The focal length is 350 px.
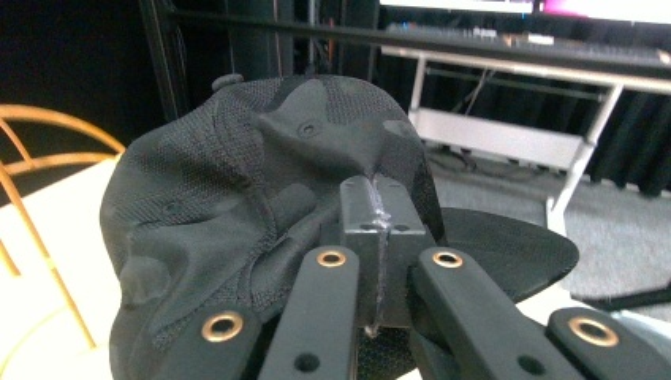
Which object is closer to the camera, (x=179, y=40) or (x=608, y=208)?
(x=179, y=40)

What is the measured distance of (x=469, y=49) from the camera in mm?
970

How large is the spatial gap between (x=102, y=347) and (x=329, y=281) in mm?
399

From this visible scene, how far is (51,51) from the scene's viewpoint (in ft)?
3.749

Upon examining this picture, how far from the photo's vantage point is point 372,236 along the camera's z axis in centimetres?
8.3

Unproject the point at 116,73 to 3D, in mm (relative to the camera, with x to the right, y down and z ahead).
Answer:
(-899, -477, 1404)

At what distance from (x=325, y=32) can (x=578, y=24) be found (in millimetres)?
1060

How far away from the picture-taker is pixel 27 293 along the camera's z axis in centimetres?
40.6

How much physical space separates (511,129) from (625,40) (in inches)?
19.86

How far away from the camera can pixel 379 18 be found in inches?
59.57

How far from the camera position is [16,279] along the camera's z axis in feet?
1.390

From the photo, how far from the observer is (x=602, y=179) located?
1918 millimetres

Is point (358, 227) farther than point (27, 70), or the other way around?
point (27, 70)

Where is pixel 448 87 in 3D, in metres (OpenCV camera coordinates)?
(0.607, -0.543, 1.832)

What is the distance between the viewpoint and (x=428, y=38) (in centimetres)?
100.1

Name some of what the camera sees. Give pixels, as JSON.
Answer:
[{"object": "cap", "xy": [261, 197]}]

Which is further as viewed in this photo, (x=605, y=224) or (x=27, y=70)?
(x=605, y=224)

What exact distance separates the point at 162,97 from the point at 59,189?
3.461ft
